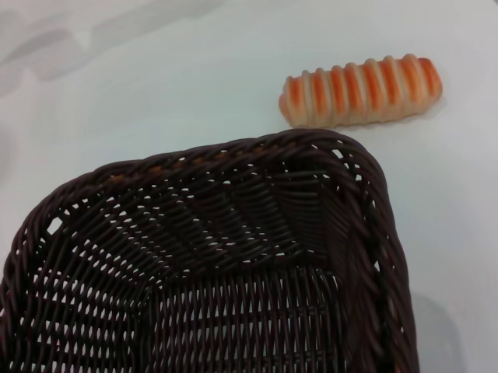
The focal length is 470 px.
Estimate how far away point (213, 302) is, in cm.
34.7
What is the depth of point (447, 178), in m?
0.395
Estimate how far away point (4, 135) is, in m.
0.484
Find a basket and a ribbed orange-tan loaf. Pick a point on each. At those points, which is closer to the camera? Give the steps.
Basket: pixel (243, 256), depth ≈ 35.3 cm
Ribbed orange-tan loaf: pixel (387, 89), depth ≈ 40.8 cm
Compare the depths: 35.3 < 40.8
Answer: basket
